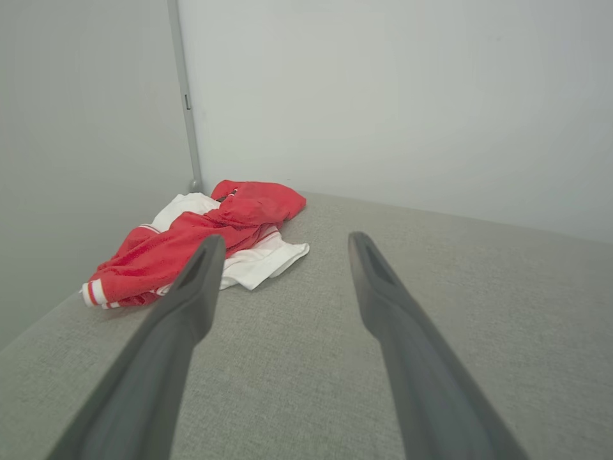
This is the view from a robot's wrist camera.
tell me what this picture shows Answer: a gripper's two dark fingers point out over a grey surface, with a rumpled heap of red and white cloth off to the left near a pale wall.
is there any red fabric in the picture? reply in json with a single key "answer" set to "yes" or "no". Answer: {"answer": "yes"}
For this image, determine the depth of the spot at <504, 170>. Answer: roughly 60.5 cm
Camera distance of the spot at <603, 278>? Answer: roughly 33.5 cm
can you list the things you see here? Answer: there's a crumpled red and white pile of fabric, a grey surface, pale walls with a thin grey strip in the corner, and two gripper fingers.
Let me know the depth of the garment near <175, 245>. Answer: roughly 30.4 cm
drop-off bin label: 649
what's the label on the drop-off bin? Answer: the drop-off bin's label is 649.
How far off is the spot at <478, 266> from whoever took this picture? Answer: roughly 34.9 cm
